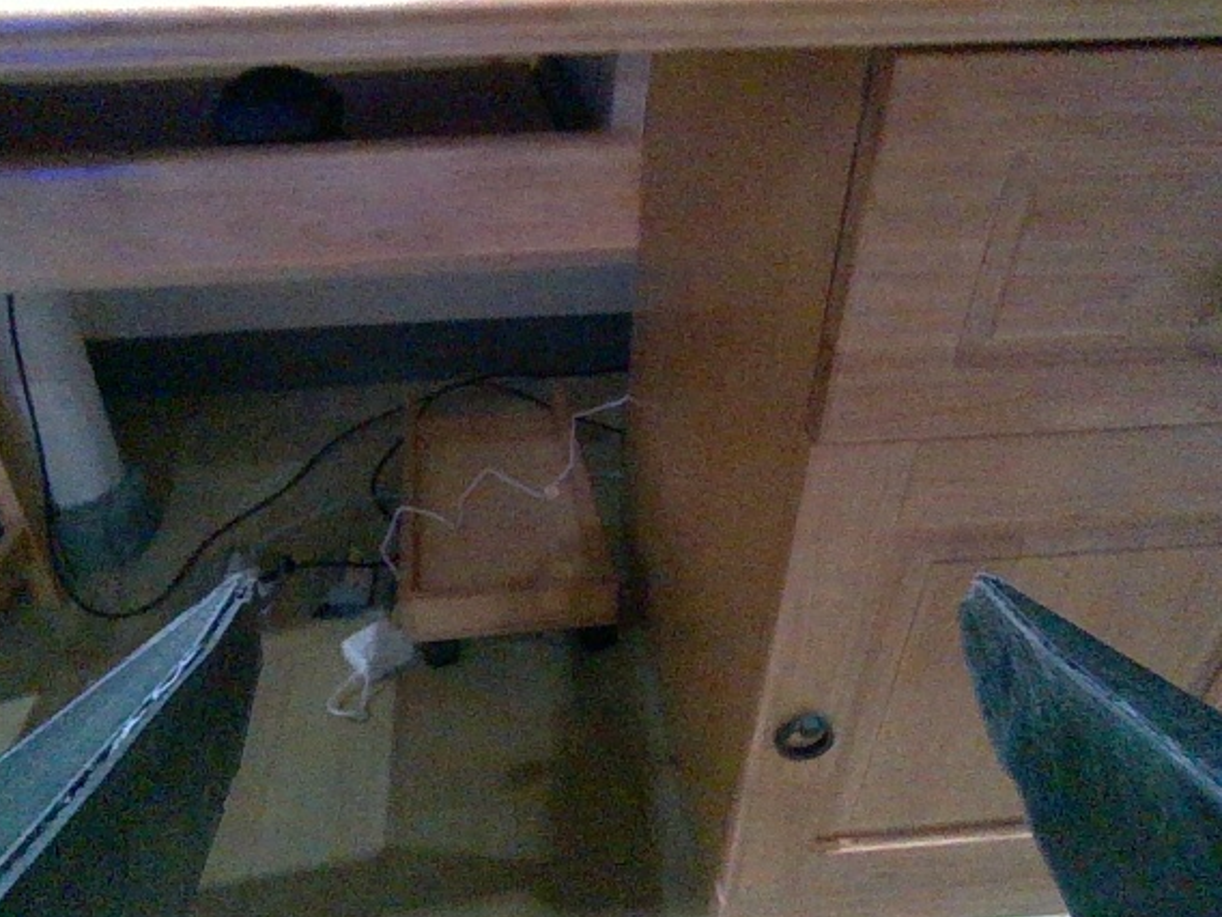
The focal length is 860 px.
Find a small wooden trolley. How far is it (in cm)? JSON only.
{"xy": [502, 515], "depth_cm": 115.8}
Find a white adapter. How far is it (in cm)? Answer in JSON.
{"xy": [368, 655], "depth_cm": 101.6}
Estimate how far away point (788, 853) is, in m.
0.656
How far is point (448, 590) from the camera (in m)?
1.026
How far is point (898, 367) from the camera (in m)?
0.426
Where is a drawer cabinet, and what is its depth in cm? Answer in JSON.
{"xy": [1007, 429], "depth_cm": 45.3}
